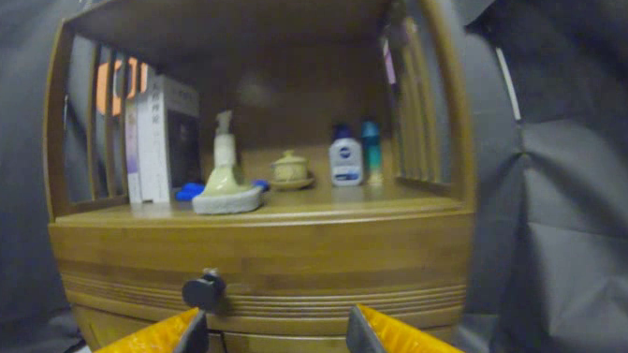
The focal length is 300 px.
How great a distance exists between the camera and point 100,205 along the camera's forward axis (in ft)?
1.382

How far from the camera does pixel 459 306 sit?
0.269 m

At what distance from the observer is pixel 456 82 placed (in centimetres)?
27.4

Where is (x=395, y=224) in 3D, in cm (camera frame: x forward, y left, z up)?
(27.7, -7.8, -5.1)

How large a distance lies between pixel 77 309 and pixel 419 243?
481mm

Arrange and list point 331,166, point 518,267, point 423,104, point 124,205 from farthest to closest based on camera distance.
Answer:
point 518,267
point 331,166
point 124,205
point 423,104

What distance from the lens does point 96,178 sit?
42.6 cm

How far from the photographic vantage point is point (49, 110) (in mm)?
308

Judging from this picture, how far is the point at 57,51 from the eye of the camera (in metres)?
0.306

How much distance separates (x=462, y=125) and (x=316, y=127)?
1.278ft

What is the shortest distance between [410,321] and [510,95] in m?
0.886

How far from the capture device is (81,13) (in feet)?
0.994

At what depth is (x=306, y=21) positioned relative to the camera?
0.506 m

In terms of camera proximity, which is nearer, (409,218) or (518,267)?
(409,218)

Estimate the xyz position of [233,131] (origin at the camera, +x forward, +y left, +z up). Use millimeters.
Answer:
(646, 176, 116)

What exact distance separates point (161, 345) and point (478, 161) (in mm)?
929

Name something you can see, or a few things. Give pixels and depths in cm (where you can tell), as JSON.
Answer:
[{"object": "countertop", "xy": [346, 206]}, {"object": "dark round knob", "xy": [203, 289], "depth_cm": 24.5}, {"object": "spray bottle", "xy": [225, 171], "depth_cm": 33.9}, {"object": "small lidded pot", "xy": [290, 169], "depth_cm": 56.1}, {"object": "white bottle", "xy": [344, 159], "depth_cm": 59.4}]

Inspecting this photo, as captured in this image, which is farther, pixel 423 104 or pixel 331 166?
pixel 331 166
